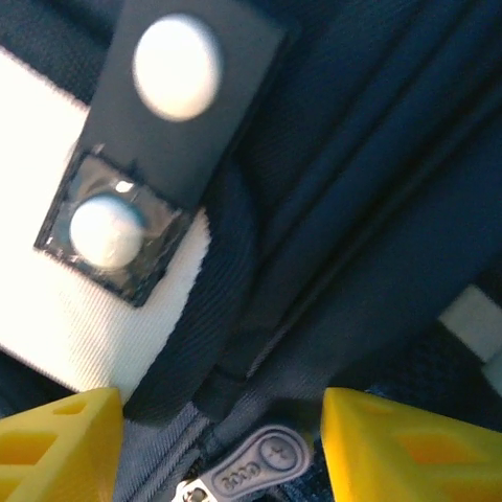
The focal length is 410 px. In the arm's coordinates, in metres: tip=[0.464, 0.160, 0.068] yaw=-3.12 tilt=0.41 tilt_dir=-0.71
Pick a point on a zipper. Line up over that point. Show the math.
Zipper: pixel (274, 455)
Where the gripper would land: (221, 407)
Error right in the image ≈ 0.012 m
Error up in the image ≈ -0.010 m
Image right, in the arm's axes = (cos(yaw), sin(yaw)) = (cos(-3.12), sin(-3.12)) = (-1.000, -0.022)
Image up, in the arm's axes = (-sin(yaw), cos(yaw)) = (0.022, -1.000)
Move = error right * image right + error up * image up = 0.012 * (-1.000, -0.022) + (-0.010) * (0.022, -1.000) = (-0.012, 0.010) m
Goal = tip + move = (0.464, 0.160) + (-0.012, 0.010) = (0.452, 0.170) m
Distance to move = sqrt((-0.012)^2 + 0.010^2) = 0.016 m
Lined up before moving (within 0.02 m)? 0.016 < 0.02, so yes
